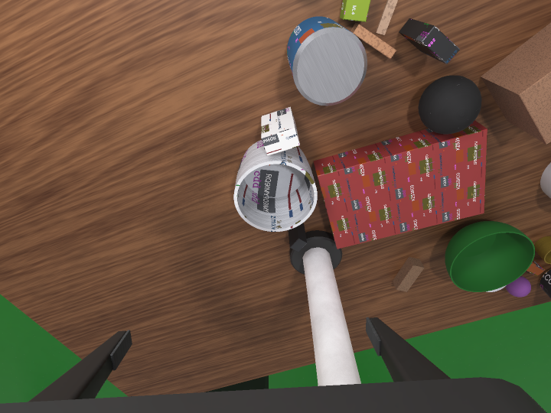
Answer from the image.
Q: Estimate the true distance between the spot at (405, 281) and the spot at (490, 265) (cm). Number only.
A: 14.6
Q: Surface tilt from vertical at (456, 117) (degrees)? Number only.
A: 80
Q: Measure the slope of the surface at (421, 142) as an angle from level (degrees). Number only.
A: 89
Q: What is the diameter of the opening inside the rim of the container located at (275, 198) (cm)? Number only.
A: 10.0
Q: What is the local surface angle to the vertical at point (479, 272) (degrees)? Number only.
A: 27
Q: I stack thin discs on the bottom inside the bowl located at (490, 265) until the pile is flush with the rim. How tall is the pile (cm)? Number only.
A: 5.8
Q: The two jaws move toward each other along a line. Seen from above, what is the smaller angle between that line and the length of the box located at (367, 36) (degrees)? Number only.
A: 32
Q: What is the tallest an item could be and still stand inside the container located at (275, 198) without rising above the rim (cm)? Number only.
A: 7.6
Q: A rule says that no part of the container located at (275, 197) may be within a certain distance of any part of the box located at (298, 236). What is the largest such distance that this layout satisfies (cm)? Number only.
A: 4.6
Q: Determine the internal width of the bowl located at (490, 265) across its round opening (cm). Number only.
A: 12.5
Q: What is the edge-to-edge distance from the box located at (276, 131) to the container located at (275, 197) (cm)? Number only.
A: 0.5
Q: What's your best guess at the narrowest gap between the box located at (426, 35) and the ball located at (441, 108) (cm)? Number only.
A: 3.1
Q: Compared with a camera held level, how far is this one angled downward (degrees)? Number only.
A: 56
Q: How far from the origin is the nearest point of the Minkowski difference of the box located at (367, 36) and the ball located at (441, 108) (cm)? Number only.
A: 6.0
